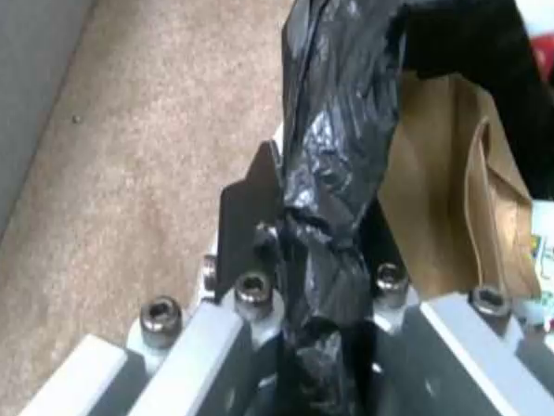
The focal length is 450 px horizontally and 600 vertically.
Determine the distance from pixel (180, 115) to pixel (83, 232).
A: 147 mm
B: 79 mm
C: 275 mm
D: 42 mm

A: 147 mm

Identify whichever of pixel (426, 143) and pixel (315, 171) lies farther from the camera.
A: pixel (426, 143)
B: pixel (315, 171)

A: pixel (426, 143)

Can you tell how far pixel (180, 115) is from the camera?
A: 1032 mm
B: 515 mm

B: 515 mm

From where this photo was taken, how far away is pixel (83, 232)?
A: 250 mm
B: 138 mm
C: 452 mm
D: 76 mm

C: 452 mm

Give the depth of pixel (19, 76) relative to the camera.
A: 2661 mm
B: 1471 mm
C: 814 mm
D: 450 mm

D: 450 mm

